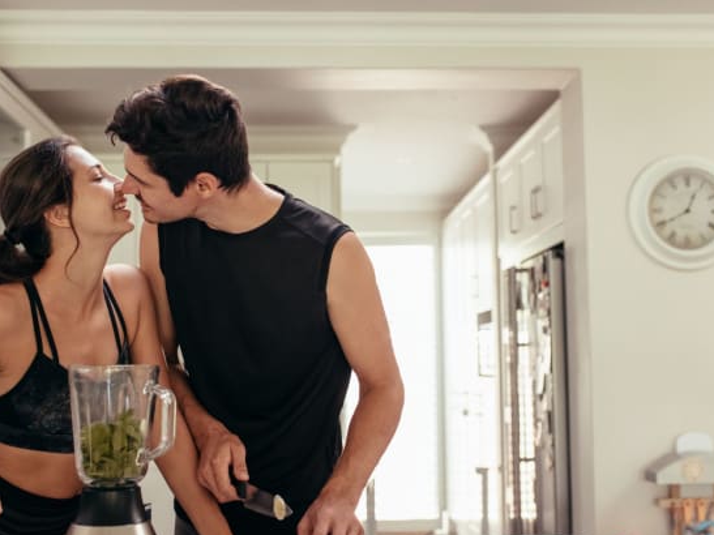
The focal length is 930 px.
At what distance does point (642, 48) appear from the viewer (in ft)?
12.6

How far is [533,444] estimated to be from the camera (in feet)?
14.0

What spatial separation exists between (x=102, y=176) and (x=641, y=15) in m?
2.78

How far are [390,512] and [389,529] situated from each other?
0.65 ft

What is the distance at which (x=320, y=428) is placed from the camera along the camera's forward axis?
1.66 m

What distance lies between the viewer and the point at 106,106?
4743 millimetres

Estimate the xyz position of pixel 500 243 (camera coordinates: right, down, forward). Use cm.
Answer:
(84, -14, 544)

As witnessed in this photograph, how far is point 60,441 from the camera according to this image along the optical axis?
1542 millimetres

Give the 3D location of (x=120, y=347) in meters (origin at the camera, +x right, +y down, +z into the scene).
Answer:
(-0.40, 0.14, 1.58)

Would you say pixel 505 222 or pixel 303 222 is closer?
pixel 303 222

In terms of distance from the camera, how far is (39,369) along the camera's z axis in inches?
59.6

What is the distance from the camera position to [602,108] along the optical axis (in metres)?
3.80

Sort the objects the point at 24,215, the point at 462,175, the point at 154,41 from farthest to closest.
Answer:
the point at 462,175, the point at 154,41, the point at 24,215

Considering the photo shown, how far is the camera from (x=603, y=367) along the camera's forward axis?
12.1ft

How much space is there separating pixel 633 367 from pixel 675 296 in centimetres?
33

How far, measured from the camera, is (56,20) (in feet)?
12.1

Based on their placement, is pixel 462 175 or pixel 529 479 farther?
pixel 462 175

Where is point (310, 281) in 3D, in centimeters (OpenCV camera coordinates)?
(-8, 2, 158)

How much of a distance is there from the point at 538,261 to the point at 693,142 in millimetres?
858

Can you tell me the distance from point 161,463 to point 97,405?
0.40 m

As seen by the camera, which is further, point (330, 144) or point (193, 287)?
point (330, 144)

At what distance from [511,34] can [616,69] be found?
1.49 ft

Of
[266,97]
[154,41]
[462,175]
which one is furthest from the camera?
[462,175]
